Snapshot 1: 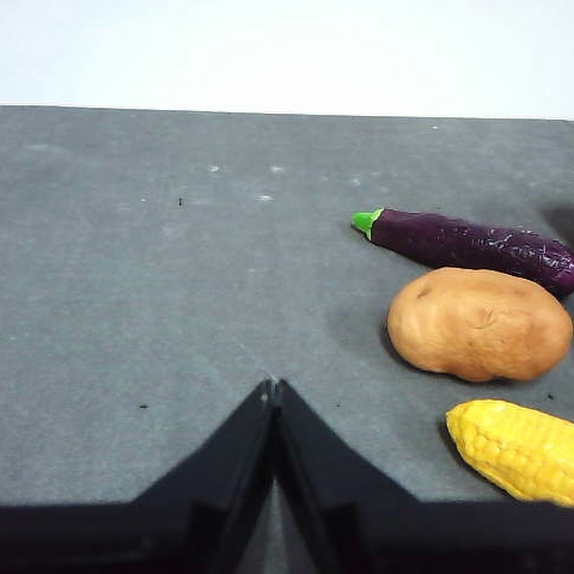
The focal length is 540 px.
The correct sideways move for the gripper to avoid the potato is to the left.
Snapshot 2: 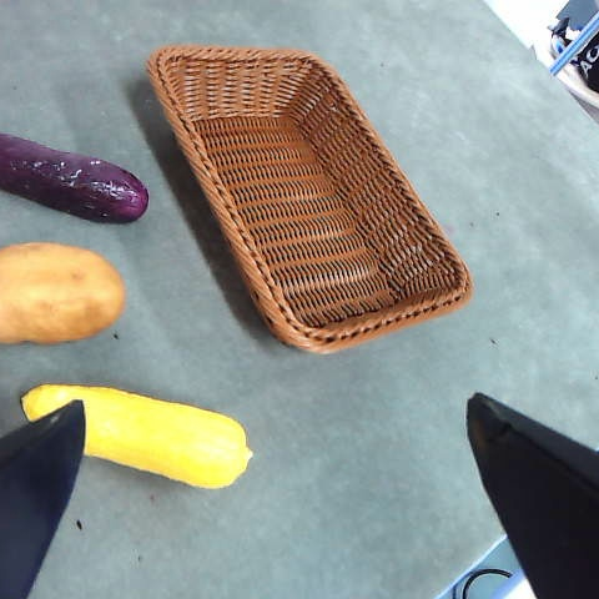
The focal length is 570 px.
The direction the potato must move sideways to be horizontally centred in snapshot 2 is right.
